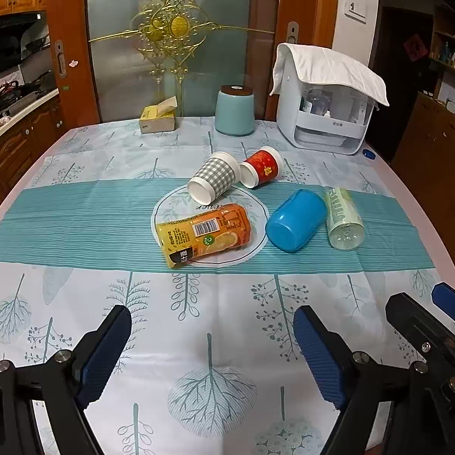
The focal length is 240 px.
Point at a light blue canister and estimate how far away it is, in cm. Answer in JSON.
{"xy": [235, 100], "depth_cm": 53.2}
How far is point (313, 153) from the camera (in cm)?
58.5
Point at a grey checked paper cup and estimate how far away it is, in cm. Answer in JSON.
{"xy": [218, 172], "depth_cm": 39.4}
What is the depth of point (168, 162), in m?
0.517
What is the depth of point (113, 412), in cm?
20.6
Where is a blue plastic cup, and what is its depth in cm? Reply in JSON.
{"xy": [292, 224], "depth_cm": 32.7}
